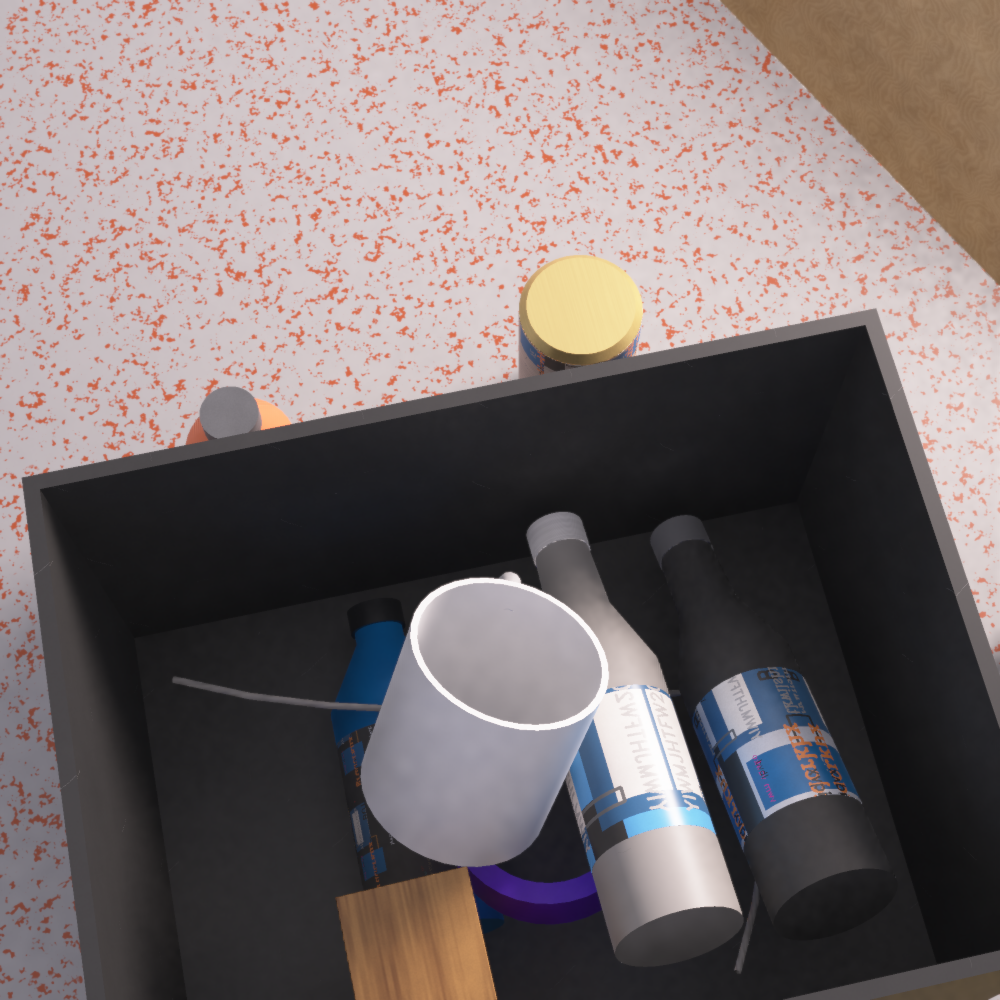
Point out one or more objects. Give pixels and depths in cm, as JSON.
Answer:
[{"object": "mug", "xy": [466, 756], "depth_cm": 77.5}]

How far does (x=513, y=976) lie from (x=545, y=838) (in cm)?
7.4

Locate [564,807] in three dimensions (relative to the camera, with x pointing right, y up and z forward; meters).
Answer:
(0.035, -0.166, 0.964)

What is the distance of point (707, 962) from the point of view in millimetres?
933

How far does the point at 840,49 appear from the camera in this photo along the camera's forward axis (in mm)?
1330

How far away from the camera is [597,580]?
904 millimetres

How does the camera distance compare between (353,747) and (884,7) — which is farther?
(884,7)

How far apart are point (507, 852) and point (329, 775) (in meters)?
0.175

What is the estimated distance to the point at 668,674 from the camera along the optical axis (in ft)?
3.255

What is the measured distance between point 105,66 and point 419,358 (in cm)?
29.5

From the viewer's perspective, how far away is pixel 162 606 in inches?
38.07

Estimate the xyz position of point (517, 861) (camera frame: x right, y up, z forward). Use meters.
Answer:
(0.009, -0.193, 0.953)

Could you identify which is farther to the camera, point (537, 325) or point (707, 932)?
point (537, 325)

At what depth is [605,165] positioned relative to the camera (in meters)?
1.122

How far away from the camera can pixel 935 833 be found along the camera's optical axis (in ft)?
2.905

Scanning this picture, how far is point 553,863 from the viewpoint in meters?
0.953

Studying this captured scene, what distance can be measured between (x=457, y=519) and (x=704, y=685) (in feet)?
0.531

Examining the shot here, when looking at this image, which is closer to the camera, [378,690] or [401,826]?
[401,826]
